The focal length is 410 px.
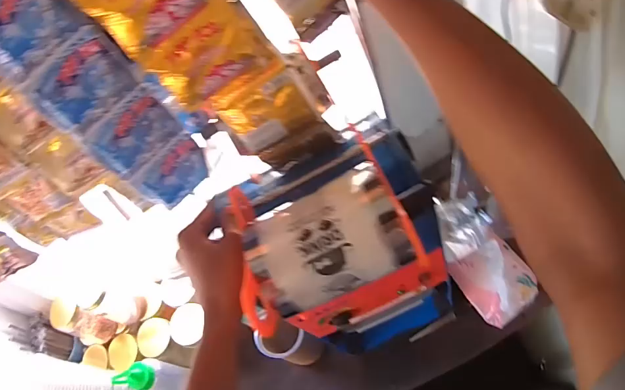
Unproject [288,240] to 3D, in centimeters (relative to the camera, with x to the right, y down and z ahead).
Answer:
(-1.9, 3.8, 33.3)

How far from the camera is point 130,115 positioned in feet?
1.253

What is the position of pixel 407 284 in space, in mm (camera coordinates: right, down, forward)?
(118, 111, 482)

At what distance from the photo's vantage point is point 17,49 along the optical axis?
0.871 feet

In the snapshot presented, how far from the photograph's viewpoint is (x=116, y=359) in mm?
749

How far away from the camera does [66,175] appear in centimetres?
41.2

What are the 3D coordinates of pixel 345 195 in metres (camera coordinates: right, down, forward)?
(0.027, 0.001, 0.335)

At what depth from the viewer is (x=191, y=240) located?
38.3 cm

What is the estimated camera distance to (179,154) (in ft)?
1.524

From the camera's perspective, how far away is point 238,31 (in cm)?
34.7

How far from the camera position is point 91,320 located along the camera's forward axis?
30.39 inches

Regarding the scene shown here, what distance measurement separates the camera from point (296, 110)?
43.7 centimetres
